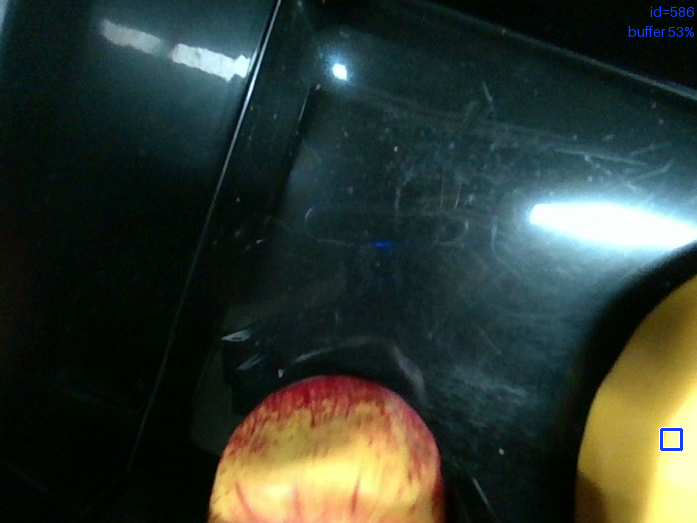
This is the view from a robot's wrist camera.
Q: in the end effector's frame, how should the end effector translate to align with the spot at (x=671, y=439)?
Shift it 0.101 metres right and 0.030 metres up.
